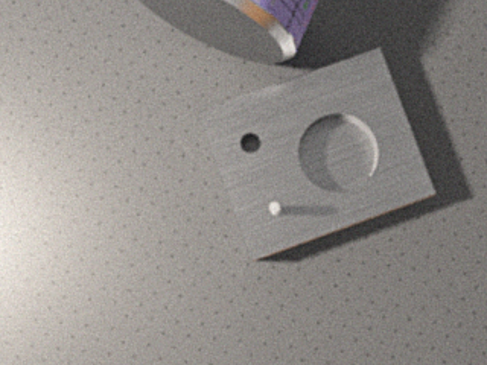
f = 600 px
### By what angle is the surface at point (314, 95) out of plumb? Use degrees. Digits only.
90

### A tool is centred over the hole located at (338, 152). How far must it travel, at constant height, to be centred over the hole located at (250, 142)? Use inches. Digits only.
1.7

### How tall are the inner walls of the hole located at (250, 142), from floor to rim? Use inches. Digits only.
0.8

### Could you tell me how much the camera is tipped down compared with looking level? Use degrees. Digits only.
82

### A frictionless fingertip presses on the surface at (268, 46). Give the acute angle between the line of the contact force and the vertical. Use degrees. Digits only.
90

